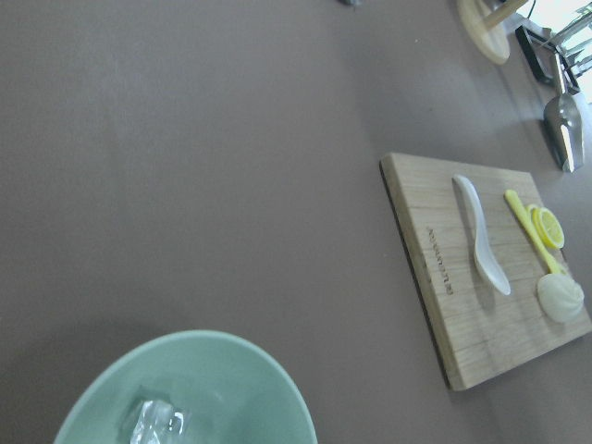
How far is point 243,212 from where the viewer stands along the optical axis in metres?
0.332

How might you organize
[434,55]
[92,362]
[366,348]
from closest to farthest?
[92,362] < [366,348] < [434,55]

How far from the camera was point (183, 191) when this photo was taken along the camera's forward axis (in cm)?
30.7

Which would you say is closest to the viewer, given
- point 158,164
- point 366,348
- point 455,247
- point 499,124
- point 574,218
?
point 158,164

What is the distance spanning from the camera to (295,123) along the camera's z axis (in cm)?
40.6

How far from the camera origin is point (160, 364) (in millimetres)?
219

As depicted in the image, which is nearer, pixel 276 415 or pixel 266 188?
pixel 276 415

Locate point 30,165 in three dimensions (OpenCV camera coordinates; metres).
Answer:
(-0.157, -0.035, 0.253)

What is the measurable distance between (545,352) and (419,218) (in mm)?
255

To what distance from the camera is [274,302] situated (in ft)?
1.044

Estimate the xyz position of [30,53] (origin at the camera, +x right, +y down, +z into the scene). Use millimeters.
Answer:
(-173, -111, 278)

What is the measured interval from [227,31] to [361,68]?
18.1 centimetres

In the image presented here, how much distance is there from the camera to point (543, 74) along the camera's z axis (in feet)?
2.976

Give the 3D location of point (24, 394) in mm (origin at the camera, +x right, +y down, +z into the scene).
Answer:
(-135, 84, 212)

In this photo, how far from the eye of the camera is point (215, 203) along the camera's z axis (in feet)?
1.049

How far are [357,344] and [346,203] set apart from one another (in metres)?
0.131

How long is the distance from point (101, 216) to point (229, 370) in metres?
0.123

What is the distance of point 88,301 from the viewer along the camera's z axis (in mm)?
245

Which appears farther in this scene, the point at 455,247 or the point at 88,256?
the point at 455,247

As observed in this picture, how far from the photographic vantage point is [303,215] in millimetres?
368

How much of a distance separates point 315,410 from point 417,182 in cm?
26.2

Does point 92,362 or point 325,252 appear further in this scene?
point 325,252

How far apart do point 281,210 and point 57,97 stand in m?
0.177
